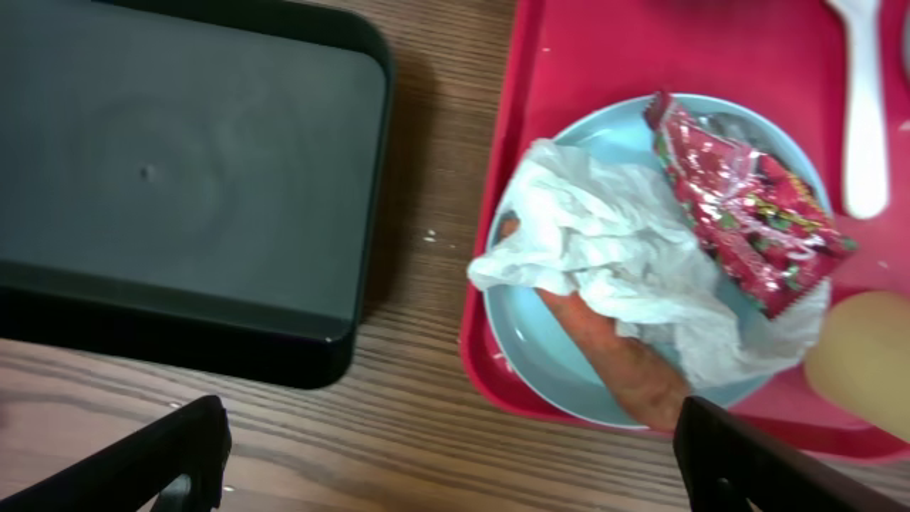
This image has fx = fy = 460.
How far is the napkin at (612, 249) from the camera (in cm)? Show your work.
Physical size ≈ 17.0 cm
Endpoints: (502, 199), (814, 342)
Apparent size = sqrt((814 - 502)^2 + (342 - 199)^2) = 343 px
Distance = focal length * physical size / apparent size = 460 * 17.0 / 343 = 22.8 cm
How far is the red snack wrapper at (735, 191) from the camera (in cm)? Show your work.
Physical size ≈ 5.2 cm
Endpoints: (694, 230), (773, 156)
Apparent size = sqrt((773 - 694)^2 + (230 - 156)^2) = 108 px
Distance = focal length * physical size / apparent size = 460 * 5.2 / 108 = 22.1 cm
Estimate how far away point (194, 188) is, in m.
0.26
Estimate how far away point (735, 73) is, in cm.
24.0
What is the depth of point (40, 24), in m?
0.24
